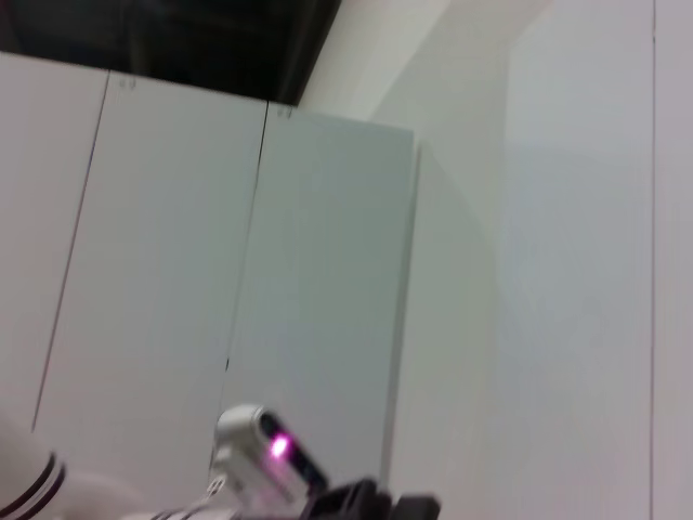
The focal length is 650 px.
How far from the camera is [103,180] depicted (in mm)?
1479

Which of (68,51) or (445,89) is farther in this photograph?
(68,51)

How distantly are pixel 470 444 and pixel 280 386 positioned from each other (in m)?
0.516

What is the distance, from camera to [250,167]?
4.985ft

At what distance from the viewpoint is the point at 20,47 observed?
4328mm

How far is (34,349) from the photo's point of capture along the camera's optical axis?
1400mm

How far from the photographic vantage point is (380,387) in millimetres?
1454

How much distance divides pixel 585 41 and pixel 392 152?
67.4cm

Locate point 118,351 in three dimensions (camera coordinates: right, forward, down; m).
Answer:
(-0.506, 1.420, 0.190)

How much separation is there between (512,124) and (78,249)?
95.7cm

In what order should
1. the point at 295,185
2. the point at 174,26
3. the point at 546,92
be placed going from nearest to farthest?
the point at 546,92, the point at 295,185, the point at 174,26

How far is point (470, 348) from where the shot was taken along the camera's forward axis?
111.4 centimetres

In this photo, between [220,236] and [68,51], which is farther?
[68,51]

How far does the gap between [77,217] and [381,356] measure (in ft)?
2.431

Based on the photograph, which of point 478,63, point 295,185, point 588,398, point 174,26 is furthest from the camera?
point 174,26

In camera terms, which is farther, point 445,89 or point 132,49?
point 132,49

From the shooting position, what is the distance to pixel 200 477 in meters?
1.391

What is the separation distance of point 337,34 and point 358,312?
171.2 centimetres

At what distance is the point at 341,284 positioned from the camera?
1490 mm

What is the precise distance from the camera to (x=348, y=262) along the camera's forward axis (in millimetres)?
1501

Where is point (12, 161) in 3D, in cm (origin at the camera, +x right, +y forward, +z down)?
(-75.1, 145.7, -22.3)

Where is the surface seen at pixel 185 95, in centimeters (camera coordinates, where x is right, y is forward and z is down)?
(-39.0, 153.0, -38.8)

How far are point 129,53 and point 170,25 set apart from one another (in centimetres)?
44.1
